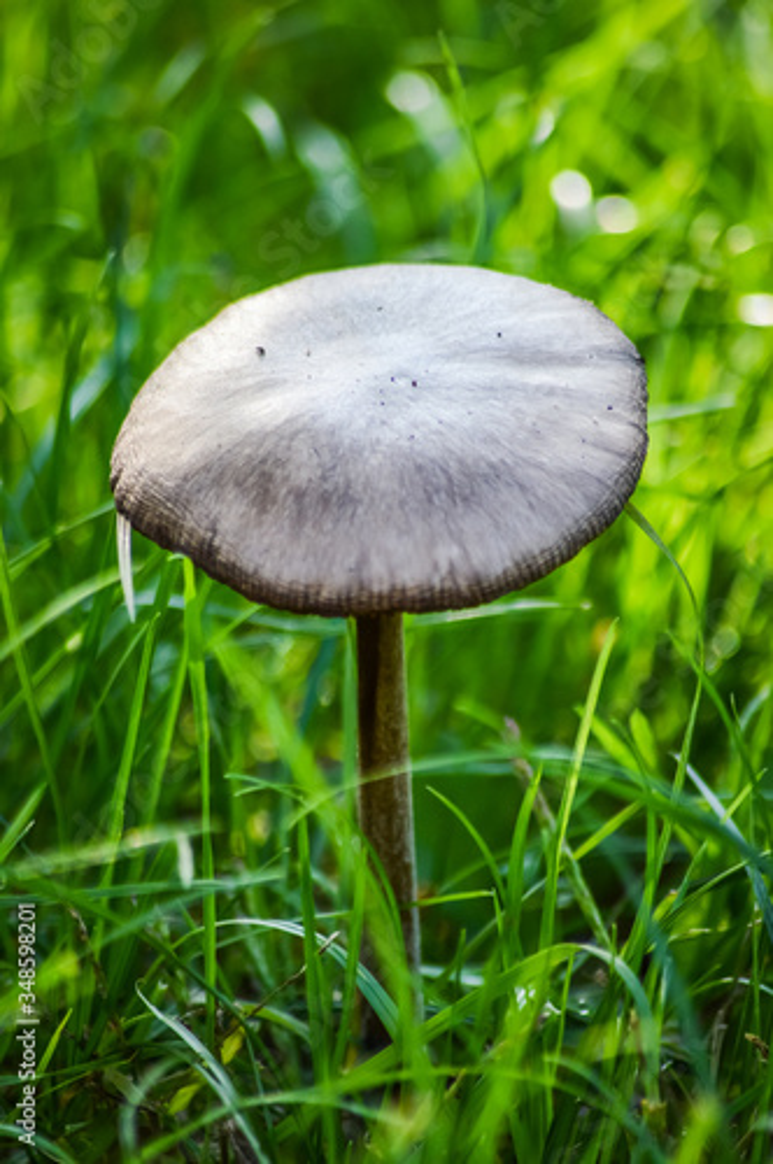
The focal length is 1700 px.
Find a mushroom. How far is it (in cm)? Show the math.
Location: (385, 469)
Endpoints: (224, 580), (601, 315)
Apparent size = √((601 - 224)² + (580 - 315)²) = 461 px
True size ≈ 6.5 cm
Depth = focal length × true size / apparent size = 1700 × 6.5 / 461 = 24.0 cm
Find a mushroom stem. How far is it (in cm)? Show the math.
Location: (389, 764)
Endpoints: (376, 615), (413, 969)
Apparent size = √((413 - 376)² + (969 - 615)²) = 356 px
True size ≈ 5.6 cm
Depth = focal length × true size / apparent size = 1700 × 5.6 / 356 = 26.7 cm
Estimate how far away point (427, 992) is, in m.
0.261
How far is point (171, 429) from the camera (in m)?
0.246
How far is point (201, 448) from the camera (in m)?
0.240
